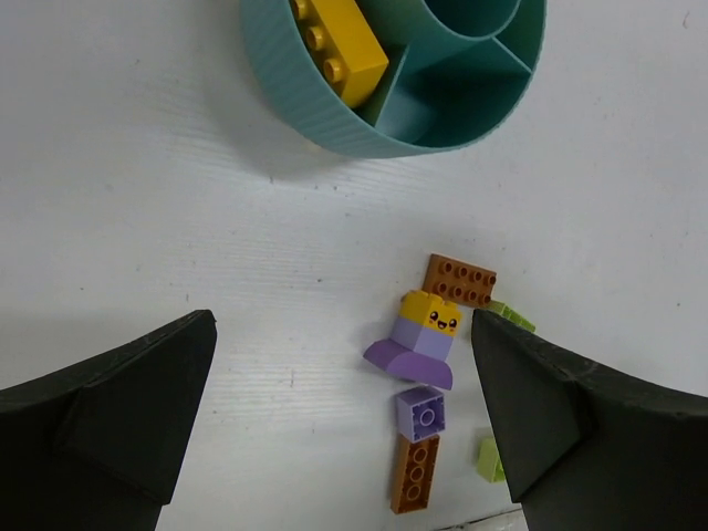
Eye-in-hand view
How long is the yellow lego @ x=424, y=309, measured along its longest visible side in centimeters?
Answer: 4.3 cm
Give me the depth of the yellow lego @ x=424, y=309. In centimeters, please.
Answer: 30.7 cm
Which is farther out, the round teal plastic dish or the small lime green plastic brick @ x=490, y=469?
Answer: the small lime green plastic brick
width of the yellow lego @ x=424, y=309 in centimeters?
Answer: 2.3 cm
